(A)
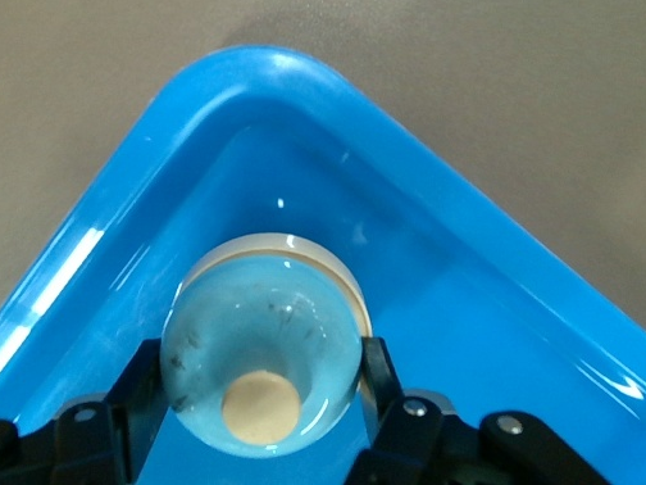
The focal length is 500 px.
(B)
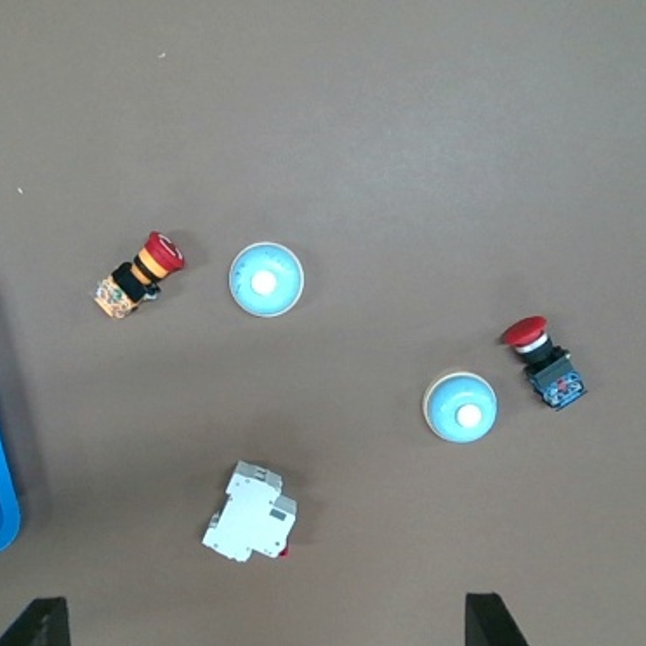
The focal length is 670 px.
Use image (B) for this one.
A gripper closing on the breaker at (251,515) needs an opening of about 6.3 cm.
